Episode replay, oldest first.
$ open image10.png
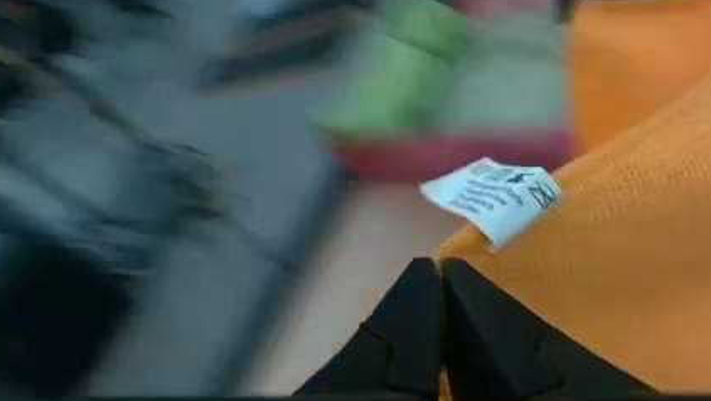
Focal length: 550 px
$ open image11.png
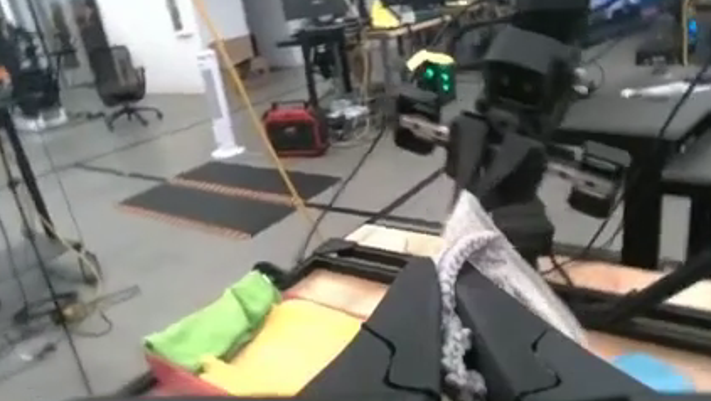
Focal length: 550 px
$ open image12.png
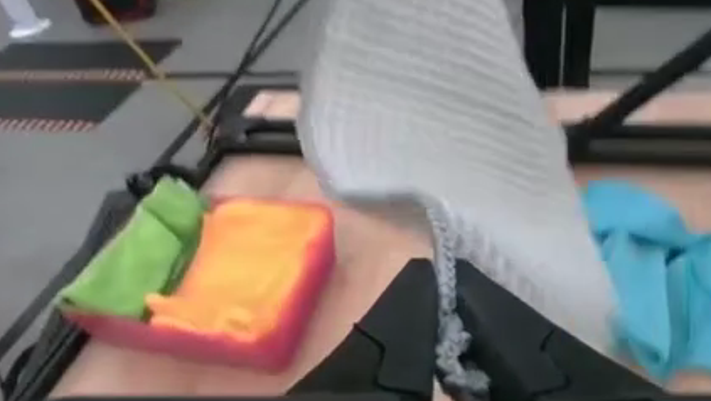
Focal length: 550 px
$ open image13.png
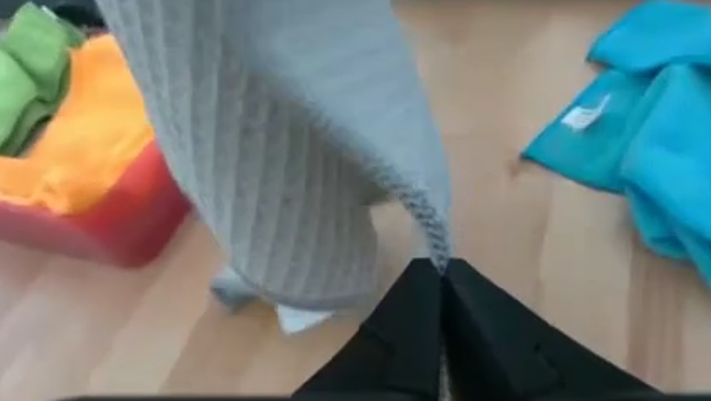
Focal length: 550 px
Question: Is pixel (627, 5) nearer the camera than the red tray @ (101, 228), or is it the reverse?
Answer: The red tray @ (101, 228), I think.

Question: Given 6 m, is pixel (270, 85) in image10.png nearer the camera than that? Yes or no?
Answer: Yes.

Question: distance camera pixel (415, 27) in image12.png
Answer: Maybe 0.14 m.

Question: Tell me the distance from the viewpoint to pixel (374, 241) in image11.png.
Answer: Maybe 1.05 m.

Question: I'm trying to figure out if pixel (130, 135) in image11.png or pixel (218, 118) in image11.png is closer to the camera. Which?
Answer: Pixel (218, 118) in image11.png is closer.

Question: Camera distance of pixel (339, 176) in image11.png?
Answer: Around 3.91 m.

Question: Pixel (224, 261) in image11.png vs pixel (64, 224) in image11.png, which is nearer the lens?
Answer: Pretty sure it's pixel (224, 261) in image11.png.

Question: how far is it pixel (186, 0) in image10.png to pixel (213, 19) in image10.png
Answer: Around 0.22 m, point to point.

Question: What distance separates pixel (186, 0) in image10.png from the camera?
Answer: The depth is 3.85 m.

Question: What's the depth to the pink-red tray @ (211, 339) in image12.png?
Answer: Roughly 0.51 m.

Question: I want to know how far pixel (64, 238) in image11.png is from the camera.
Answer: Around 3.32 m.

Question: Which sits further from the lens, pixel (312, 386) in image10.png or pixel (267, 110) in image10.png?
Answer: pixel (267, 110) in image10.png

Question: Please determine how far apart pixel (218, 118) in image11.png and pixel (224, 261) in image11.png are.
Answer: About 1.97 m.

